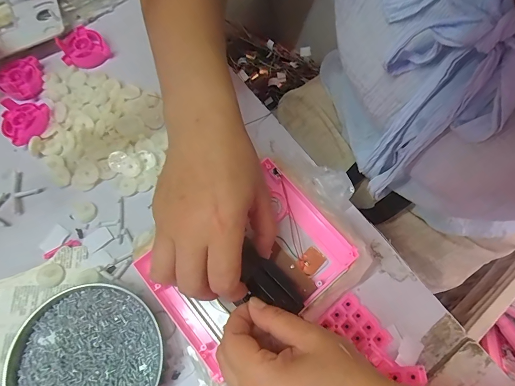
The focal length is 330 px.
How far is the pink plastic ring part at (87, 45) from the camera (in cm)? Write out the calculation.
Endpoints: (63, 61), (104, 38)
True span ≈ 5.8 cm
Apparent span = √((104 - 63)² + (61 - 38)²) = 47 px
Depth = focal length · true span / apparent span = 330 · 5.8 / 47 = 40.7 cm
